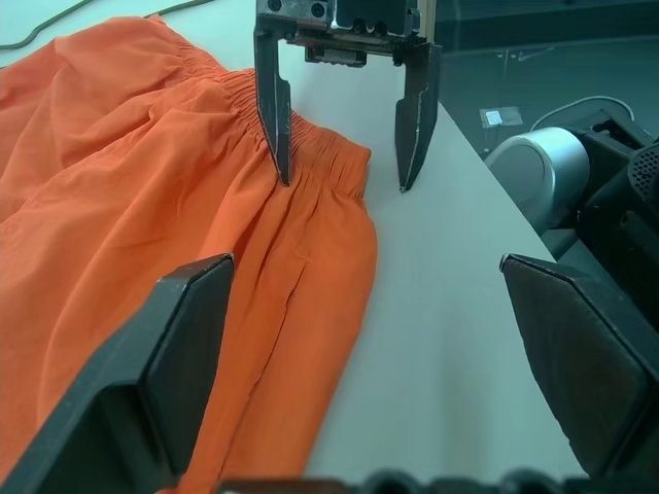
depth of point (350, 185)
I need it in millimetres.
227 mm.

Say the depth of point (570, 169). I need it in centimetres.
33.6 cm.

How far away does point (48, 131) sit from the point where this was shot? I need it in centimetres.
27.5 cm.

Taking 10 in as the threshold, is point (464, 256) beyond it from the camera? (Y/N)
N.

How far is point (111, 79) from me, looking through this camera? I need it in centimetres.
29.0 cm.

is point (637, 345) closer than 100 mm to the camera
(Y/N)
Y.

